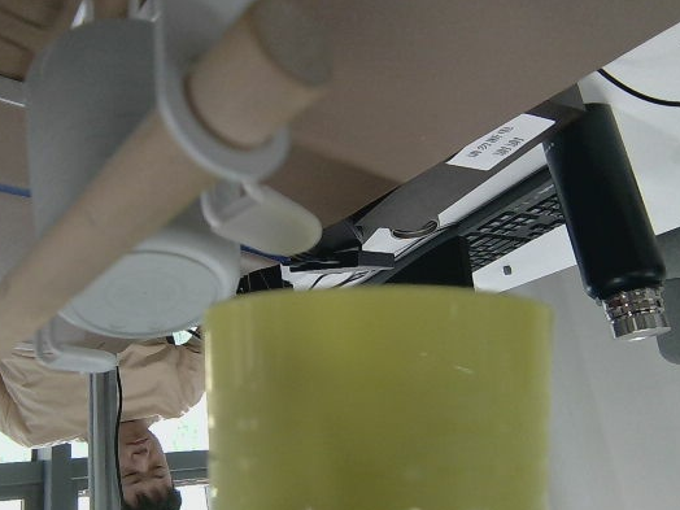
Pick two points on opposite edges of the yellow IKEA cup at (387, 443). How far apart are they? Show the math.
True span ≈ 6.9 cm
Edges: (210, 443), (545, 443)
Apparent span = 545 − 210 = 335 px
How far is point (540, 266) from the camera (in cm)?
104.3
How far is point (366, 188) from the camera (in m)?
0.470
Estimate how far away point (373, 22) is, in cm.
30.3
